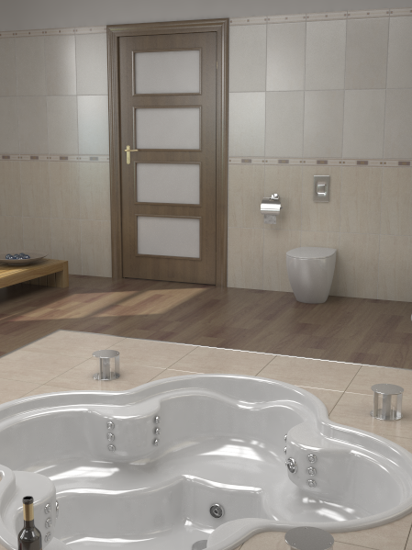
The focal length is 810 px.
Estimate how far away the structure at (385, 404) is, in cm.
385.1
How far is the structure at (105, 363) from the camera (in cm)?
445.8
